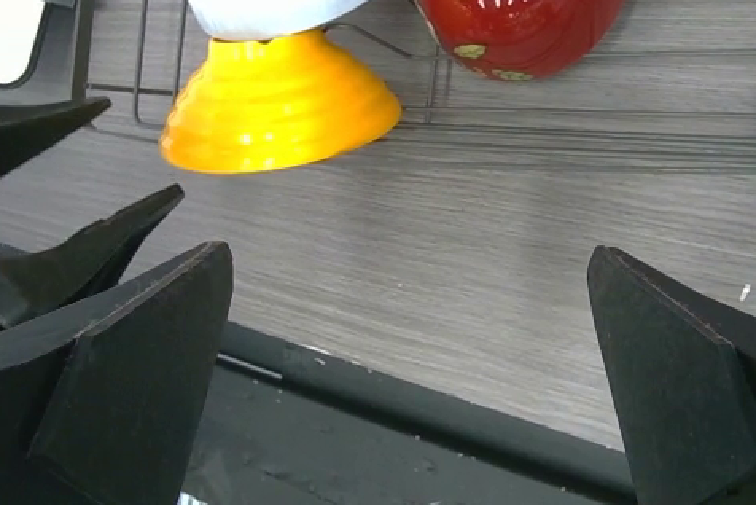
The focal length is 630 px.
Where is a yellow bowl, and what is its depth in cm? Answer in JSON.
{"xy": [280, 105], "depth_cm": 28.7}
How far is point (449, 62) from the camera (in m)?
0.380
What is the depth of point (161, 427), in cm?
11.1
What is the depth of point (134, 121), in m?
0.508
